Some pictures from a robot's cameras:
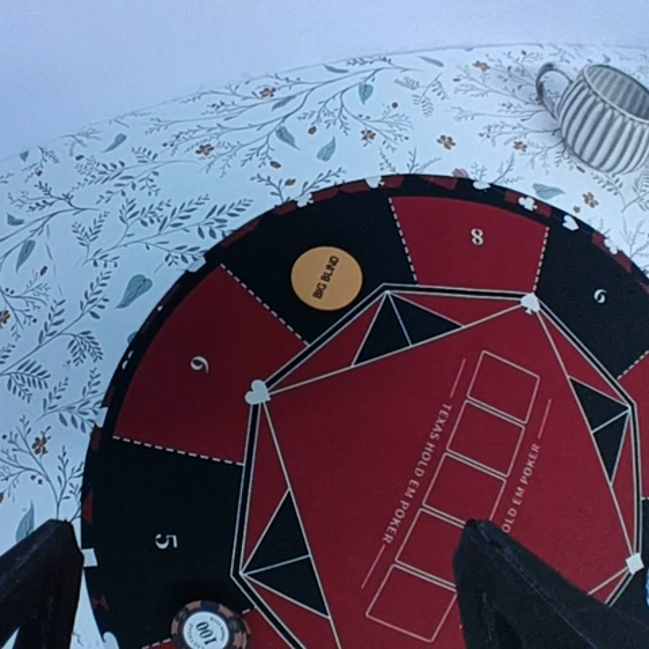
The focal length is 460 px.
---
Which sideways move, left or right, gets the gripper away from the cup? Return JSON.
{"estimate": "left"}
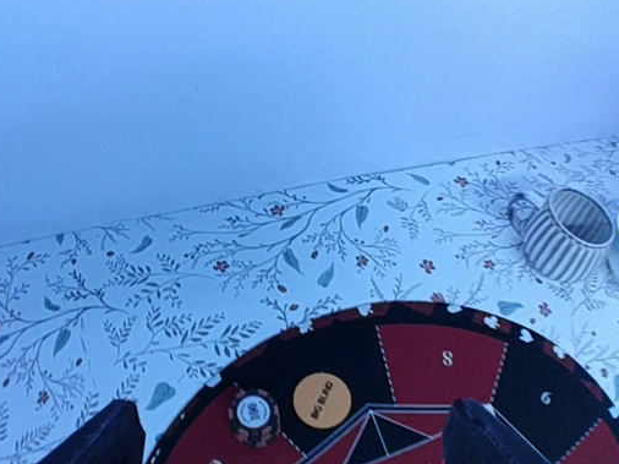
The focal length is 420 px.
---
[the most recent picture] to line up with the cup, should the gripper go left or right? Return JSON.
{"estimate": "right"}
